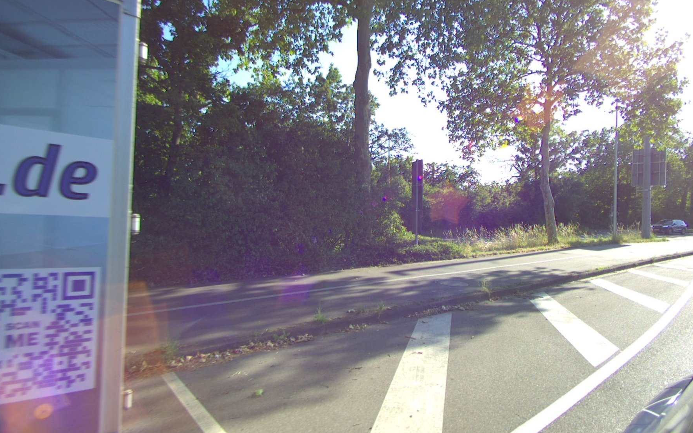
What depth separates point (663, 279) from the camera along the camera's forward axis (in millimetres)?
9964

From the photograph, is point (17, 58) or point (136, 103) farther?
point (136, 103)

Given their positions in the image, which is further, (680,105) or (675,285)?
(680,105)

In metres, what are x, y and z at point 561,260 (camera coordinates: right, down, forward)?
(7.00, 1.38, 12.69)

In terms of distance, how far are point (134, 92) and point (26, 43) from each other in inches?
19.9

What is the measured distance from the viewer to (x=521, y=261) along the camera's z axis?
1213cm

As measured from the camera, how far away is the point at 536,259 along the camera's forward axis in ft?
42.0

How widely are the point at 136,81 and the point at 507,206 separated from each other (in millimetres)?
44642

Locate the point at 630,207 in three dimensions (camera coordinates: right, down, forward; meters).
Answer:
(39.90, -1.21, 54.89)

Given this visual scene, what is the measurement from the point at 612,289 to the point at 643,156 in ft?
86.3

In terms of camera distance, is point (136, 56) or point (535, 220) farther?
point (535, 220)

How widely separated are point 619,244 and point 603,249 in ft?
12.2

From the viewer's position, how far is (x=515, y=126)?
57.8 ft

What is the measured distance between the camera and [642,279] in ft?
32.4

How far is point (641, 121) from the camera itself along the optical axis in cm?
1769

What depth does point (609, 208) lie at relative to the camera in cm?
5527

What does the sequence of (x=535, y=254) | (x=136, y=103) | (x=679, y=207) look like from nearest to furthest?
(x=136, y=103), (x=535, y=254), (x=679, y=207)

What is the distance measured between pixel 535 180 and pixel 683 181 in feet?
129

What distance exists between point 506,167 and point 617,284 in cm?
3899

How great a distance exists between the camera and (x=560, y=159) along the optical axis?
38.4m

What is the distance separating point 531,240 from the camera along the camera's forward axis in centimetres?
1771

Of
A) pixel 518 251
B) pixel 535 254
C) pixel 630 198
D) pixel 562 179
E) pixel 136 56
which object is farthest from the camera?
pixel 630 198

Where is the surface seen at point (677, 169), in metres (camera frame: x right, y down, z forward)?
(40.85, -5.53, 48.23)
